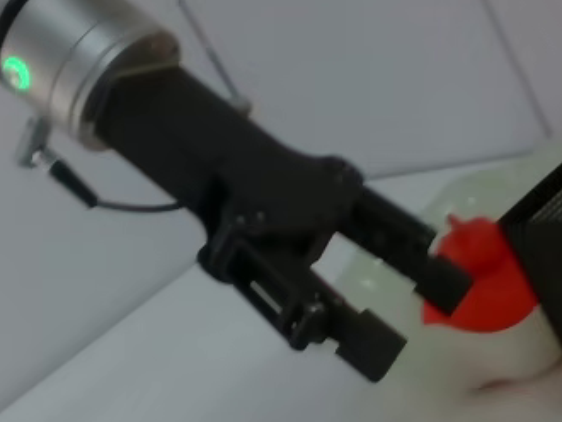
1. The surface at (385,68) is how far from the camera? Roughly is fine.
Around 90 cm
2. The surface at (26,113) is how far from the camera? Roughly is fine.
Around 102 cm
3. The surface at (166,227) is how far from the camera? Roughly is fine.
Around 109 cm
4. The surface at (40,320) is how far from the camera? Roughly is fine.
Around 103 cm
